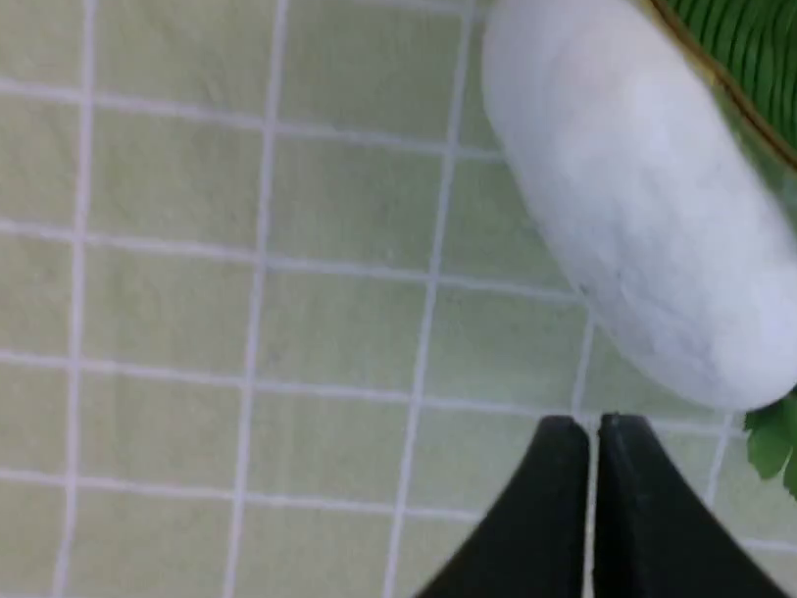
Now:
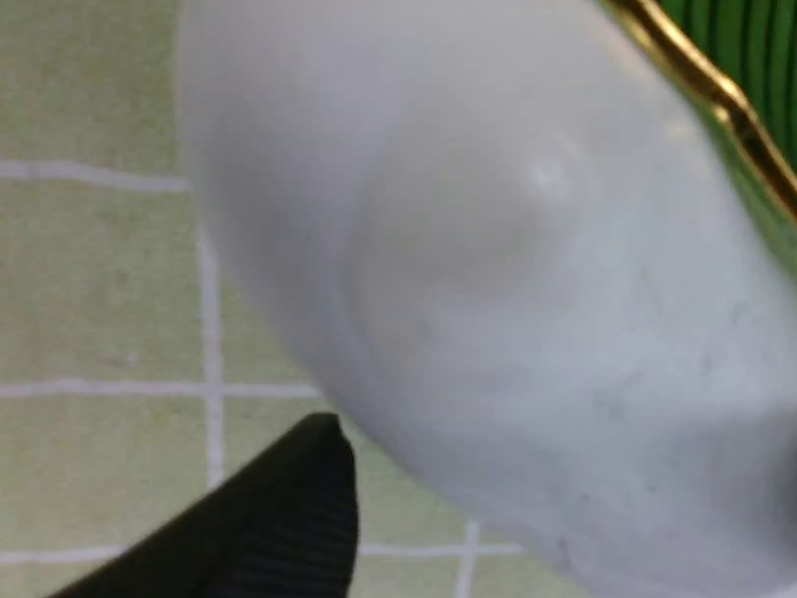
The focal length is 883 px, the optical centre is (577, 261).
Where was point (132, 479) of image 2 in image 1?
[374, 339]
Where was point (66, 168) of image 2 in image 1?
[383, 130]
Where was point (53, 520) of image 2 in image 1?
[320, 366]
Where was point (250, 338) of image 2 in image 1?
[459, 244]
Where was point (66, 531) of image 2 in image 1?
[325, 377]
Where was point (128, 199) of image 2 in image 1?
[411, 151]
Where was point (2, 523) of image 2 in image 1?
[289, 366]
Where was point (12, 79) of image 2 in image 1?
[368, 80]
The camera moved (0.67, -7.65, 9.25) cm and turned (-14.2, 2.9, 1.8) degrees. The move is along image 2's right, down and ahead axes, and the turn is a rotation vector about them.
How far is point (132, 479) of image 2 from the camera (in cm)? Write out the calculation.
Same point in image 1: (374, 339)
Lens distortion: small
With the camera's turn undone = (374, 339) rotated by (14.2, -2.9, -1.8) degrees = (323, 126)
Parallax in y = 126 − 479 = -353 px
Pixels from centre = 126 − 261 = -135 px
Depth = (focal length × move down − pixels from centre × move ahead) / parallax = (883 × (-7.65) − (-135) × 9.25) / (-353) = (-6754.95 − (-1248.75)) / (-353) = -5506.2 / (-353) = 15.6 cm
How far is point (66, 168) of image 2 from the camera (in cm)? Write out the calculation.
Same point in image 1: (383, 130)
Lens distortion: small
With the camera's turn undone = (383, 130) rotated by (14.2, -2.9, -1.8) degrees = (312, -103)
Parallax in y = -103 − 168 = -271 px
Pixels from centre = -103 − 261 = -364 px
Depth = (focal length × move down − pixels from centre × move ahead) / parallax = (883 × (-7.65) − (-364) × 9.25) / (-271) = (-6754.95 − (-3367)) / (-271) = -3387.95 / (-271) = 12.5 cm
